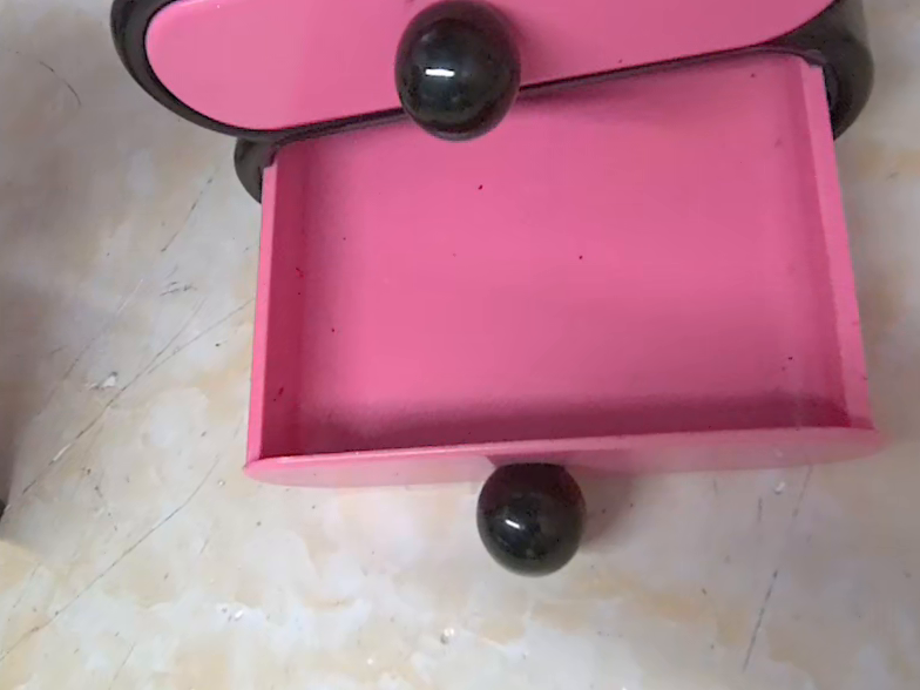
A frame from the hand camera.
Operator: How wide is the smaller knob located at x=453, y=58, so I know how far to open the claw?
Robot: 3.0 cm
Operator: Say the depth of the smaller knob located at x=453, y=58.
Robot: 18.7 cm
